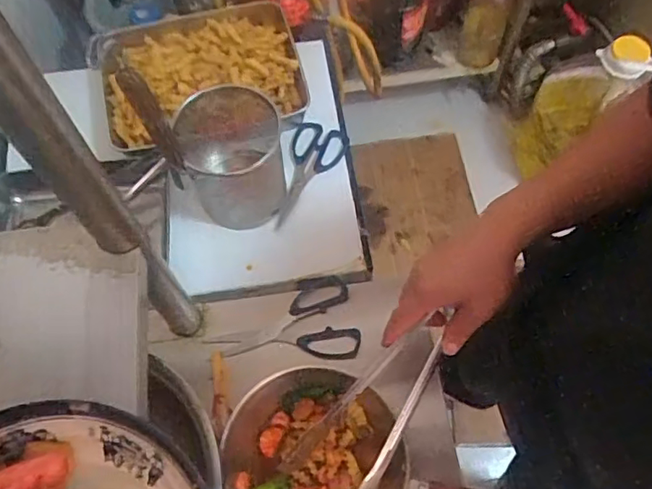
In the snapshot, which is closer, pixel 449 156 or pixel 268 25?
pixel 268 25

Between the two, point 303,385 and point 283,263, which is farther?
point 283,263

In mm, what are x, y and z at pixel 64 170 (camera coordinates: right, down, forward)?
(-167, -47, 366)

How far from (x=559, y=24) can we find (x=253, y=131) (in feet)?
3.41

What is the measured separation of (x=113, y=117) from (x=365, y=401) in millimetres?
551

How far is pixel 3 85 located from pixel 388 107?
4.950 ft

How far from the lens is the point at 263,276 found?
2.647 feet

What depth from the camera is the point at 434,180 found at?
5.594ft

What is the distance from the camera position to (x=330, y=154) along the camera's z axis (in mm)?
870

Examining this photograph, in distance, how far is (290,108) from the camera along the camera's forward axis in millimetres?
908

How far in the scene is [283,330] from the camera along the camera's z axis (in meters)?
0.69

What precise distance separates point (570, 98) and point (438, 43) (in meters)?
0.38

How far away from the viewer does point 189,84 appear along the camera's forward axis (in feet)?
2.84

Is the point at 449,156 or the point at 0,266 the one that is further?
the point at 449,156

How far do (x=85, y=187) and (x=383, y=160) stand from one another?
1377 millimetres

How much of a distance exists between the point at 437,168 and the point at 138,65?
105.6 centimetres

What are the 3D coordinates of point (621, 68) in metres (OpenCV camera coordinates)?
(0.646, -0.385, 1.257)

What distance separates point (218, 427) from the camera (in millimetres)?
650

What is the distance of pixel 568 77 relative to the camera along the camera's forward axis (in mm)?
1476

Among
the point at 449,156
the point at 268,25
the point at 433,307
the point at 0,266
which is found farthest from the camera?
the point at 449,156

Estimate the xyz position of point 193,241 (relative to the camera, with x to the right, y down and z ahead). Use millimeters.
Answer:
(-187, -5, 811)

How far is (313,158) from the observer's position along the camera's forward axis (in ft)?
2.86

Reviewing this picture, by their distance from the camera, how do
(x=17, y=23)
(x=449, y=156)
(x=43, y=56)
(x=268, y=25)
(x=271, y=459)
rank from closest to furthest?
(x=271, y=459) → (x=268, y=25) → (x=17, y=23) → (x=43, y=56) → (x=449, y=156)
